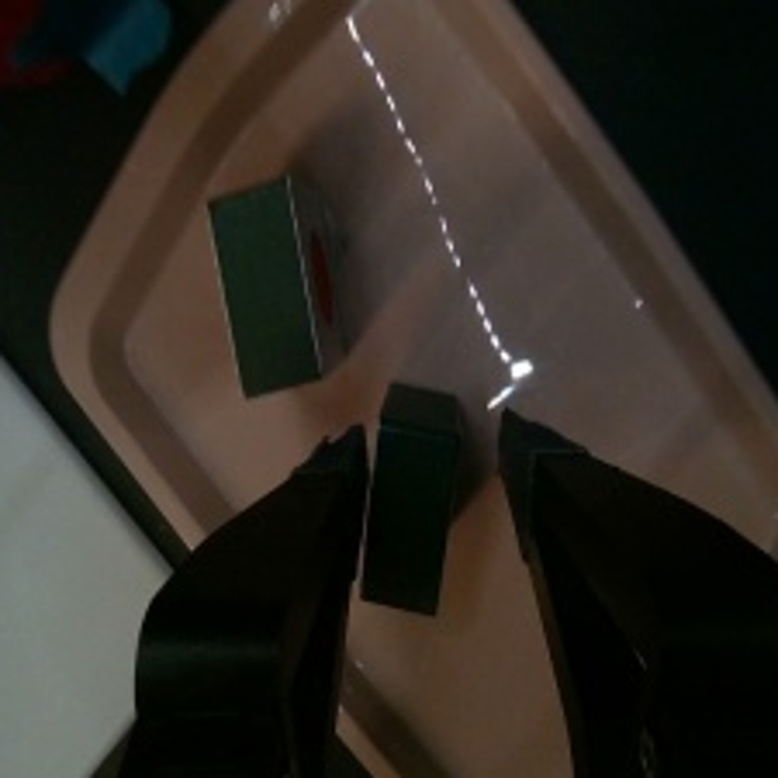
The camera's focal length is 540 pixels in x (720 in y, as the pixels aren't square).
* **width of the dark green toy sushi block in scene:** 2.0 centimetres
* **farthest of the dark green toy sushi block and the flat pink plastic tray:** the flat pink plastic tray
